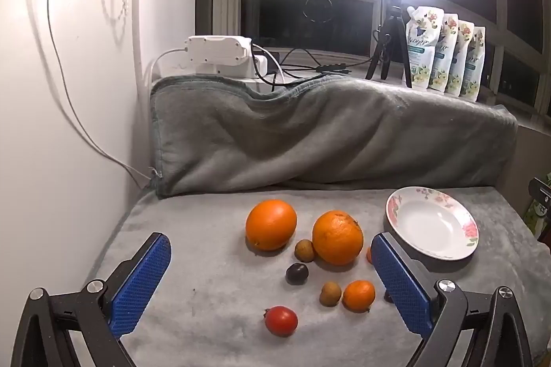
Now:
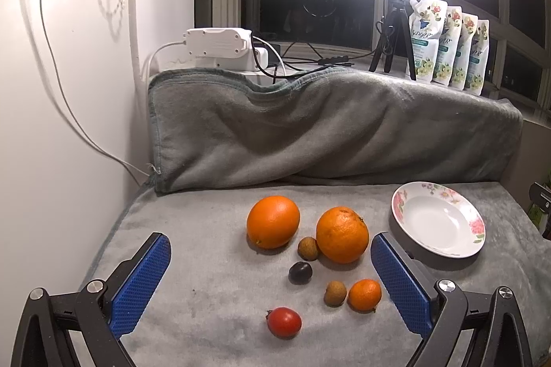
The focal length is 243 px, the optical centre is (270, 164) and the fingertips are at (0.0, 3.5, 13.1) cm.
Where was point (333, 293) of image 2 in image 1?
[328, 293]
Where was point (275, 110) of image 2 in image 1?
[273, 117]
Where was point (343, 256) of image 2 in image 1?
[338, 258]
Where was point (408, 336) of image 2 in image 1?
[402, 335]
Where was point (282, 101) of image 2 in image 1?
[280, 108]
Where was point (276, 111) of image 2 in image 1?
[274, 118]
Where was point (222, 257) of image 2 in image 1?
[221, 258]
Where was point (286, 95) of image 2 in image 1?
[285, 102]
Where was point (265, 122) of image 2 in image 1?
[264, 128]
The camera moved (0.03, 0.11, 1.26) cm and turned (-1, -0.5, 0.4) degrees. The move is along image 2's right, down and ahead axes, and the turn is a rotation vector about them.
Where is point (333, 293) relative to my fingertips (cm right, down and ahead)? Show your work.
In image 1: (328, 293)
Lens distortion: too large to triangulate
Depth ≈ 23.0 cm
Right of the camera ≈ 6.8 cm
Down from the camera ≈ 13.8 cm
Offset = (right, down, depth) - fingertips = (6.8, 13.8, 23.0) - (0.0, 3.5, 13.1) = (6.8, 10.3, 9.9) cm
Is that point where the fingertips would close? no
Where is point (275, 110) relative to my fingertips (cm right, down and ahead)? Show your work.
In image 1: (273, 117)
Lens distortion: small
With the camera's turn undone = (273, 117) rotated by (1, 0.5, -0.4) degrees = (275, 113)
Disparity in y = 113 - 110 = 3 px, too small to triangulate
Depth ≈ 35.3 cm
Right of the camera ≈ 0.6 cm
Down from the camera ≈ -8.1 cm
Offset = (right, down, depth) - fingertips = (0.6, -8.1, 35.3) - (0.0, 3.5, 13.1) = (0.6, -11.6, 22.2) cm
Is that point where the fingertips would close? no
